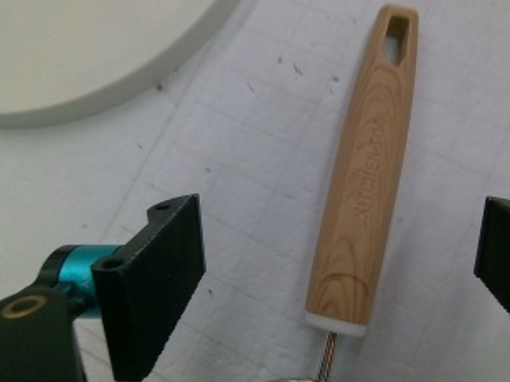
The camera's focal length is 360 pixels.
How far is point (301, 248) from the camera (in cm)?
13.5
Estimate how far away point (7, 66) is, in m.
0.147
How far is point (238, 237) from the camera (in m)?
0.137
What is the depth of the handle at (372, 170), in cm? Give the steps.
Actual size: about 2.2 cm
Edges: (336, 162), (399, 176)
Apparent size = sqrt((399 - 336)^2 + (176 - 162)^2) = 65 px
Depth = focal length * actual size / apparent size = 360 * 2.2 / 65 = 12.2 cm
